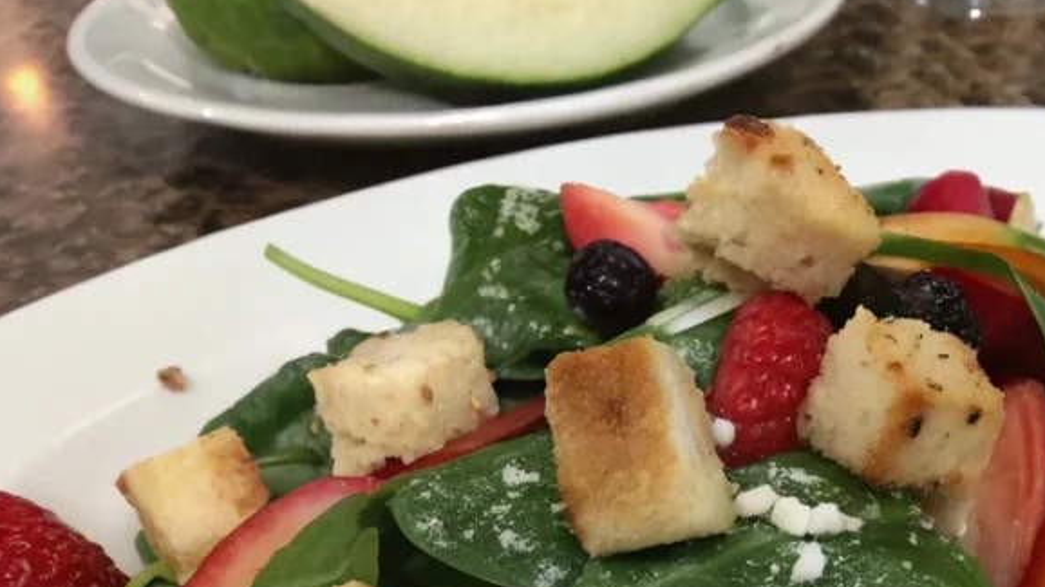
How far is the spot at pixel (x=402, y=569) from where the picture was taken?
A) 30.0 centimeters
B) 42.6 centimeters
A
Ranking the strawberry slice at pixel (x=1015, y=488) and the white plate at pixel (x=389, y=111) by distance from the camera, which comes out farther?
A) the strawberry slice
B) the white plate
B
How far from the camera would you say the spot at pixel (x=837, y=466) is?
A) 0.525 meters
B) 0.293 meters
B
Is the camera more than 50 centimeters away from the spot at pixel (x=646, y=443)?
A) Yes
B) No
B
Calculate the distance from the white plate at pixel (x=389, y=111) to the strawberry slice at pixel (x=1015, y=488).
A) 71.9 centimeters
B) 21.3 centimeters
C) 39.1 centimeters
B
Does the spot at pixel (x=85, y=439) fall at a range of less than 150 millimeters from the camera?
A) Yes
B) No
B
